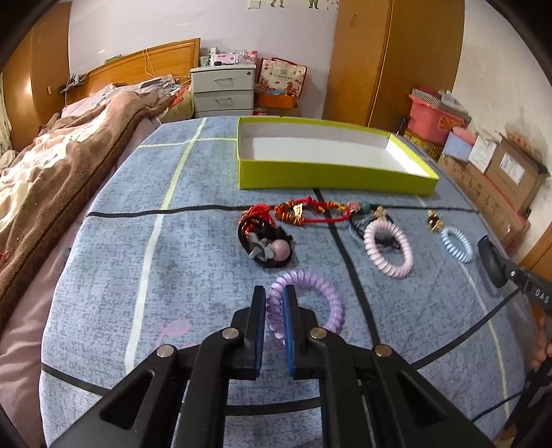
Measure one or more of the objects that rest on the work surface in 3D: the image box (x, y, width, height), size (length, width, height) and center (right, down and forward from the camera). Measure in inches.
- black hair tie: [238, 215, 55, 53], [1.6, 1.0, 0.8], [-0.3, 0.6, 5.9] in

